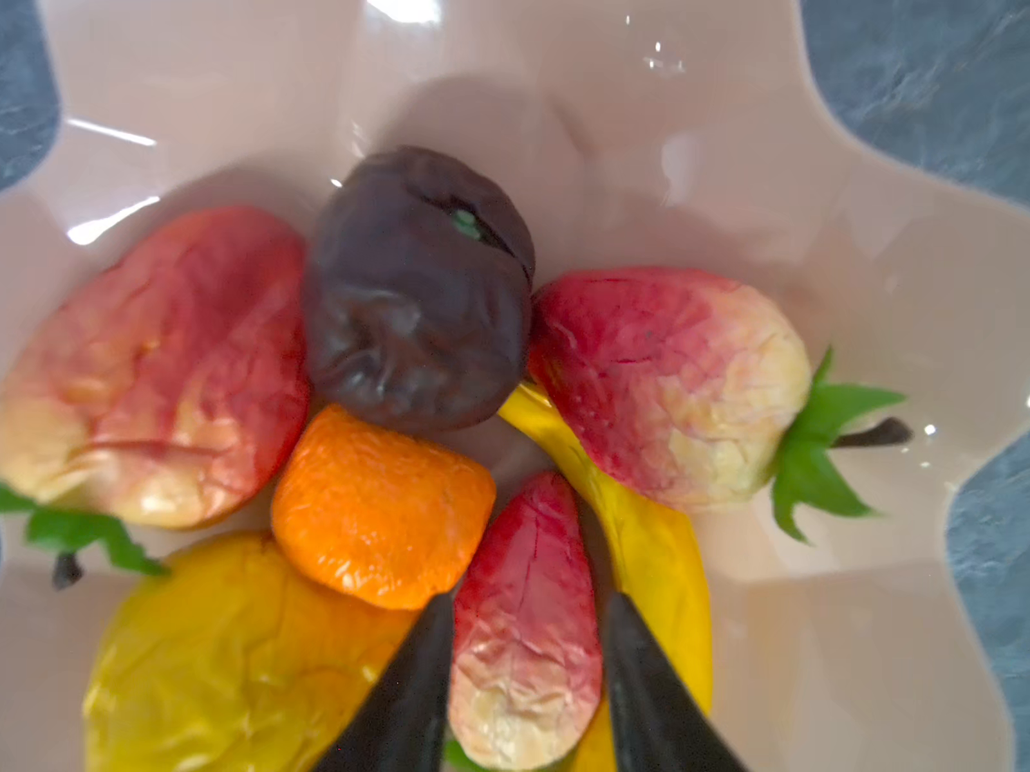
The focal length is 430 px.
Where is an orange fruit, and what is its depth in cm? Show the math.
Pixel: (382, 505)
Edge pixels: (282, 475), (474, 551)
Size in the image = √((474 - 282)² + (551 - 475)²) = 206 px
Real size ≈ 4.9 cm
Depth = focal length · real size / size in the image = 430 · 4.9 / 206 = 10.2 cm
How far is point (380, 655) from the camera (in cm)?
10.5
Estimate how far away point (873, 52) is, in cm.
12.9
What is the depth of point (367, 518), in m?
0.100
